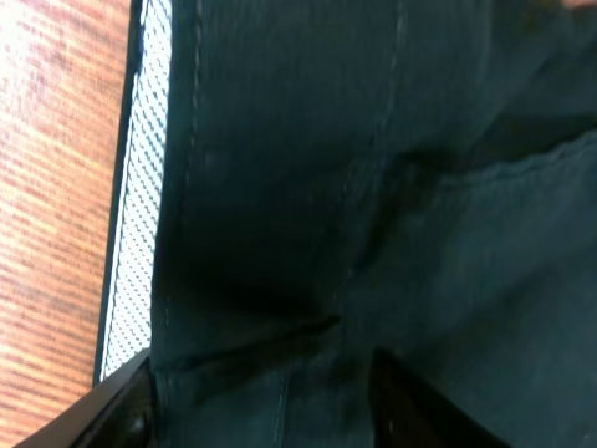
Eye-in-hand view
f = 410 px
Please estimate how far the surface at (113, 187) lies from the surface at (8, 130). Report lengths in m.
0.024 metres

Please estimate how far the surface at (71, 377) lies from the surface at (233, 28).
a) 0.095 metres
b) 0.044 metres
a

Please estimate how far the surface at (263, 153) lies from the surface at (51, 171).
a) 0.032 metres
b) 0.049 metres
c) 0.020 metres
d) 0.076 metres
b

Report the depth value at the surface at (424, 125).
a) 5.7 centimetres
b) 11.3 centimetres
b

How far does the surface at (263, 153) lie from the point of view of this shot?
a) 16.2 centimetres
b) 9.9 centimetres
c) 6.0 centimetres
b

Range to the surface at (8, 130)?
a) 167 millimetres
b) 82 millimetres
b

